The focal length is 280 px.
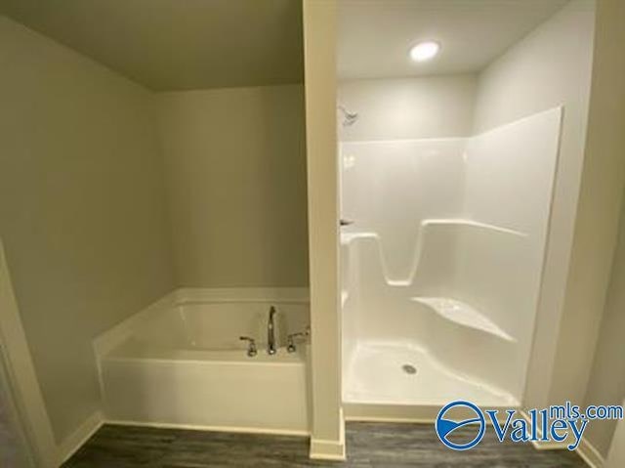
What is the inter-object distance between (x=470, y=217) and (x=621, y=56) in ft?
4.03

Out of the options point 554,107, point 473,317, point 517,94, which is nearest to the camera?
point 554,107

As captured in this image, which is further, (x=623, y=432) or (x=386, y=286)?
(x=386, y=286)

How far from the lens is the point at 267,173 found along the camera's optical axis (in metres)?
2.24

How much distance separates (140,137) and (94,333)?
137 cm

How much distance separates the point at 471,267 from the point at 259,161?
1859 mm

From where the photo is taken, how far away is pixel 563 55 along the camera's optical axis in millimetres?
1272

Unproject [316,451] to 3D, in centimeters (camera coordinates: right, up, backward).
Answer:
(2, -109, -137)

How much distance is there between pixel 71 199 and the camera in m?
1.49

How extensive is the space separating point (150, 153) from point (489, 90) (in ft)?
8.39

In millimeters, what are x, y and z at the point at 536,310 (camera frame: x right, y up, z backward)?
(1188, -404, -1458)

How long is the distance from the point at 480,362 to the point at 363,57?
2.15m

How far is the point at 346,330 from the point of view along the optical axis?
2133 mm

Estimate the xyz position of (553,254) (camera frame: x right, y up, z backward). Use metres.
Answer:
(1.18, -0.10, -1.35)

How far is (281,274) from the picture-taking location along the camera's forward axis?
7.74 ft

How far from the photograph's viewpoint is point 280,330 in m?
2.24

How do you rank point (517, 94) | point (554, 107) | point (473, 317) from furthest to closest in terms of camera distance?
point (473, 317)
point (517, 94)
point (554, 107)

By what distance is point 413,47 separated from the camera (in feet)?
5.48

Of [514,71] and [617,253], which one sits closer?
[617,253]

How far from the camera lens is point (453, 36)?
61.2 inches

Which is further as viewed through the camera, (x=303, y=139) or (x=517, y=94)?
(x=303, y=139)

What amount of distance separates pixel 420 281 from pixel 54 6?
2.68m

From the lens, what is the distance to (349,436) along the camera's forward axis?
1.48 m
